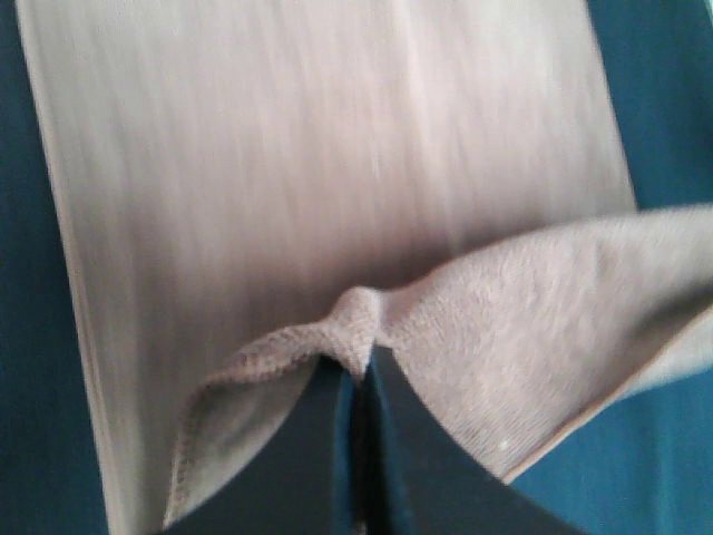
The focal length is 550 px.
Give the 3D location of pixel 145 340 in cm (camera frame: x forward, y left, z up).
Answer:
(19.4, 7.3, -3.4)

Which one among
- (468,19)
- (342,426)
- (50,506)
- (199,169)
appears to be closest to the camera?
(342,426)

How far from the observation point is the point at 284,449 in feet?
0.256

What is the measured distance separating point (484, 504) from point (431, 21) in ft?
0.837

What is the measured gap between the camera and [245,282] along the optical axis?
213mm

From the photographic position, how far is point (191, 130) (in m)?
0.213

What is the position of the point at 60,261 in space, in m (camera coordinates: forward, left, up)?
(0.185, 0.098, -0.006)

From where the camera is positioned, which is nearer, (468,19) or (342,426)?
(342,426)

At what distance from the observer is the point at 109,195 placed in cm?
19.6

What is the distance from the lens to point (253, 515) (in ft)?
0.202

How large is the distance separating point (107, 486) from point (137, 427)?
0.065ft

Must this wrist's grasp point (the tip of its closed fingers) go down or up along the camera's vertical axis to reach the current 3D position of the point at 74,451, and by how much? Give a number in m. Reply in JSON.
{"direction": "down", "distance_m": 0.036}

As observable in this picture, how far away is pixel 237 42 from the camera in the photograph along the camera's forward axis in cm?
22.9

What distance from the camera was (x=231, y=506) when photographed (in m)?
0.064

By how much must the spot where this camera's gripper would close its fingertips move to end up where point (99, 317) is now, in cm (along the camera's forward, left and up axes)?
(6.9, 8.7, 0.6)

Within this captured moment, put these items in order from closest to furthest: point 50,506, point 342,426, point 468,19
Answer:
1. point 342,426
2. point 50,506
3. point 468,19

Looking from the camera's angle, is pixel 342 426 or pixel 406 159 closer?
pixel 342 426

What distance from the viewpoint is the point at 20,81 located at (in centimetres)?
18.7

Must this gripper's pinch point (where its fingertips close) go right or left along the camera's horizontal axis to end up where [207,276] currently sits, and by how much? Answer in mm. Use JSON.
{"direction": "left", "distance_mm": 56}

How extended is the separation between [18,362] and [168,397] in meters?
0.048

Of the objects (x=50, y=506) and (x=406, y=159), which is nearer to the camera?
(x=50, y=506)

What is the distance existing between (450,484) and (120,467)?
6.10 inches

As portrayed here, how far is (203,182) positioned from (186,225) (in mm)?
18

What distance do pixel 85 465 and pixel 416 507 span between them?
15.7cm

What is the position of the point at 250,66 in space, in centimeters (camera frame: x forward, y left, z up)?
(22.8, 4.3, 7.3)

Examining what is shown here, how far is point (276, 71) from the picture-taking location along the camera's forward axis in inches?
9.25

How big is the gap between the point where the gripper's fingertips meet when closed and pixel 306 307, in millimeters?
105
